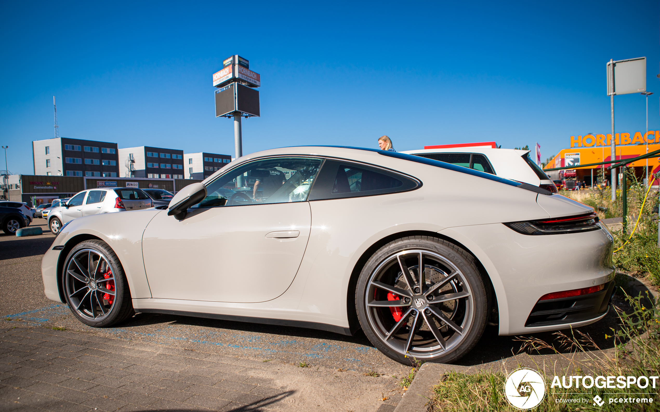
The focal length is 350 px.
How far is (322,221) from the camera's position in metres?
2.31

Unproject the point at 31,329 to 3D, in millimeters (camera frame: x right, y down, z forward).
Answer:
(-2605, 1078, 3061)

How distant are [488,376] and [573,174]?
46.1m

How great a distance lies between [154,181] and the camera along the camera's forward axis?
5850 cm

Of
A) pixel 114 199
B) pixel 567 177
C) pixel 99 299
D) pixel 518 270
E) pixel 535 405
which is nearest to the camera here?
pixel 535 405

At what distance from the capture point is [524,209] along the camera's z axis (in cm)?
199

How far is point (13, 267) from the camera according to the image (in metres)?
6.13

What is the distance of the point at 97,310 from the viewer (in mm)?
3100

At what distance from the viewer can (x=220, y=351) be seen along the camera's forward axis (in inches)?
98.6

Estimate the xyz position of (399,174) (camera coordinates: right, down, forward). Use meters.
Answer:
(0.46, -0.21, 2.33)

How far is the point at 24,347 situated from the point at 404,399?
2817mm

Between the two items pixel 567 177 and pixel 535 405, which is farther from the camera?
pixel 567 177

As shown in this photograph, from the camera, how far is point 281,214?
7.97 ft

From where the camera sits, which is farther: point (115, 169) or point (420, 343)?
point (115, 169)

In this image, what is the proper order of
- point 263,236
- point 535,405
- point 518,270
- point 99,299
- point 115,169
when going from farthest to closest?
point 115,169
point 99,299
point 263,236
point 518,270
point 535,405

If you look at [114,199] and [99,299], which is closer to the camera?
[99,299]

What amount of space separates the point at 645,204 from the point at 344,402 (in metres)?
4.29

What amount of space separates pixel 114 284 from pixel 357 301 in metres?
2.12

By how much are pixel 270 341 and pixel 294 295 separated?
23.2 inches

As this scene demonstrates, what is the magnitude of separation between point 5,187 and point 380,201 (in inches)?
3305

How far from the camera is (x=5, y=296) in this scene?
14.0 ft

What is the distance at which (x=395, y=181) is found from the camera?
2314 mm

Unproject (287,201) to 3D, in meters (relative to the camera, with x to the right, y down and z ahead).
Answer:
(-0.30, -0.03, 2.51)
